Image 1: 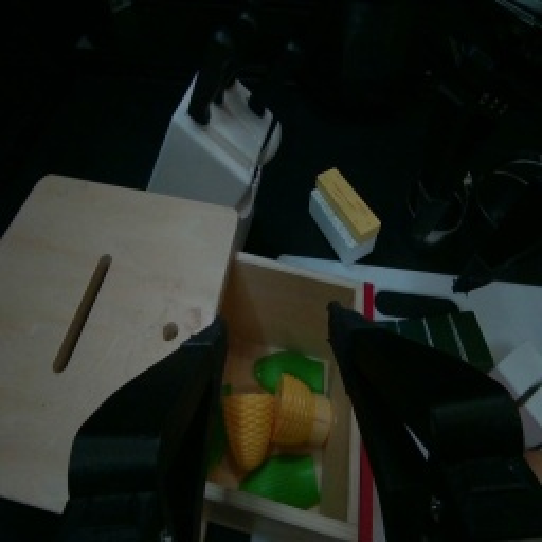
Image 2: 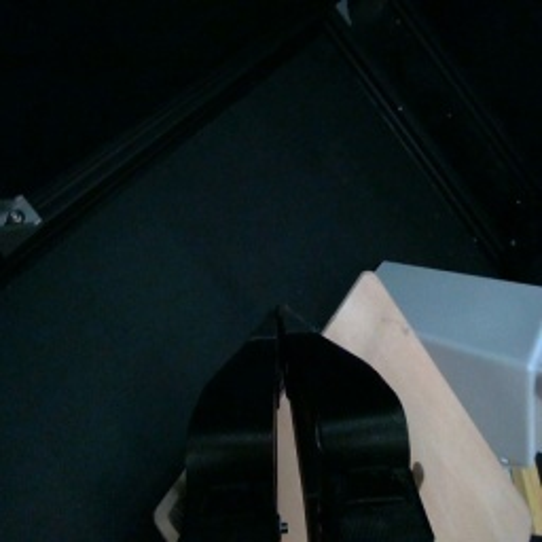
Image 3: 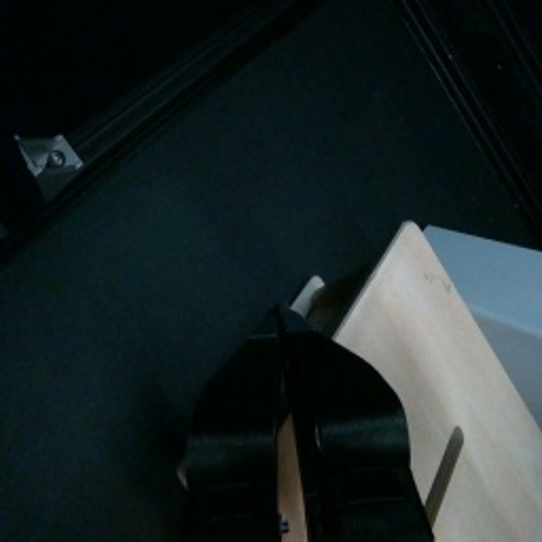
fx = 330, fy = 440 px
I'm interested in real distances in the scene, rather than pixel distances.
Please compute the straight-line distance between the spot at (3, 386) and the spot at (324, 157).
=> Approximately 237 mm.
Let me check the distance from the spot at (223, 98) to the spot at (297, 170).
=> Approximately 68 mm.
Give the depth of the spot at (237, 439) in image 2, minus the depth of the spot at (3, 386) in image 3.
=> -98 mm.
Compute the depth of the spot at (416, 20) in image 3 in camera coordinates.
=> Approximately 344 mm.
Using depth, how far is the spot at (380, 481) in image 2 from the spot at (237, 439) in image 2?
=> Approximately 31 mm.
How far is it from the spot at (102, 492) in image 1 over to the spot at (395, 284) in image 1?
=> Approximately 297 mm.
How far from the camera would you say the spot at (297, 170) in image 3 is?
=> Approximately 257 mm.
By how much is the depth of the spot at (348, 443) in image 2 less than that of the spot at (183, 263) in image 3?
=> 142 mm.
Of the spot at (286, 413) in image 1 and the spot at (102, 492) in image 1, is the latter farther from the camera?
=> No.
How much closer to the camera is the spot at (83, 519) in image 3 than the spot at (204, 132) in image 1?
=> 60 mm.
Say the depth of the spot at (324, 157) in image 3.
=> Approximately 270 mm.
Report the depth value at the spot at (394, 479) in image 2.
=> Approximately 71 mm.
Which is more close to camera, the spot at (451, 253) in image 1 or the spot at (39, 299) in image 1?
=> The spot at (39, 299) in image 1.
